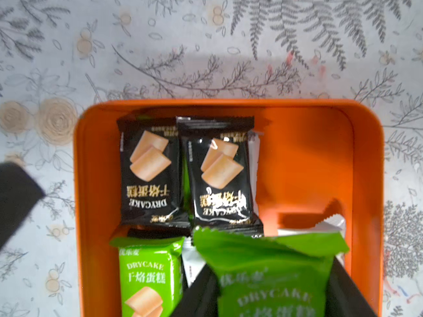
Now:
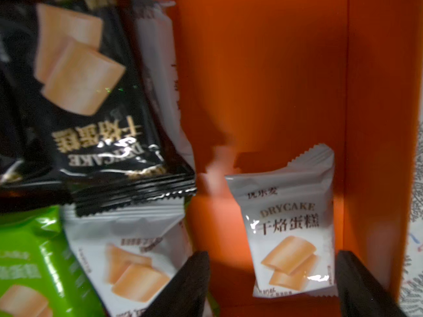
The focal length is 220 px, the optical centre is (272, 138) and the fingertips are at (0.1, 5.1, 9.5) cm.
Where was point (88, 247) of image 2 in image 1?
[194, 265]
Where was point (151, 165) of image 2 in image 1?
[244, 218]
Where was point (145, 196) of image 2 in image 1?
[235, 236]
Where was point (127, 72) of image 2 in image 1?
[243, 169]
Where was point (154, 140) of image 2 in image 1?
[249, 204]
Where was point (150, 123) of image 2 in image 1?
[248, 195]
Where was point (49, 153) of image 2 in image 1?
[195, 206]
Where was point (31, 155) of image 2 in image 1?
[181, 206]
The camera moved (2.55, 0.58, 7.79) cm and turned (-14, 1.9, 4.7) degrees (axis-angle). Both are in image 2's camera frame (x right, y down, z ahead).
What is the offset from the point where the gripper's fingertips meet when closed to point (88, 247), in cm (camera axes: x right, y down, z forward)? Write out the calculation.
Same point in image 1: (194, 265)
Lens distortion: small
With the camera's turn undone = (194, 265) rotated by (14, -1.9, -4.7) degrees = (202, 208)
Disparity in x = 202 - 88 = 114 px
Pixels from centre = 202 - 272 = -70 px
Depth = (focal length * move right - pixels from centre * move ahead) / disparity = (220 * 2.55 - (-70) * 7.79) / 114 = (561 - (-545.3)) / 114 = 1106.3 / 114 = 9.7 cm
Right of the camera: about -8.2 cm
Down from the camera: about 4.5 cm
From the fingertips = (right, down, depth) - fingertips = (-8.2, 4.5, 9.7) - (0.1, 5.1, 9.5) = (-8.3, -0.6, 0.2) cm
Between the fingers? no
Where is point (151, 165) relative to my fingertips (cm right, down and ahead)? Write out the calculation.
Same point in image 1: (244, 218)
Lens distortion: small
With the camera's turn undone = (244, 218) rotated by (14, -1.9, -4.7) degrees = (242, 163)
Disparity in x = 242 - 151 = 91 px
Pixels from centre = 242 - 272 = -30 px
Depth = (focal length * move right - pixels from centre * move ahead) / disparity = (220 * 2.55 - (-30) * 7.79) / 91 = (561 - (-233.7)) / 91 = 794.7 / 91 = 8.7 cm
Right of the camera = (x - centre x) * depth / focal length = (151 - 272) * 8.7 / 220 = -4.8 cm
Down from the camera = (y - centre y) * depth / focal length = (165 - 138) * 8.7 / 220 = 1.1 cm
From the fingertips = (right, down, depth) - fingertips = (-4.8, 1.1, 8.7) - (0.1, 5.1, 9.5) = (-4.9, -4.0, -0.8) cm
Between the fingers? no
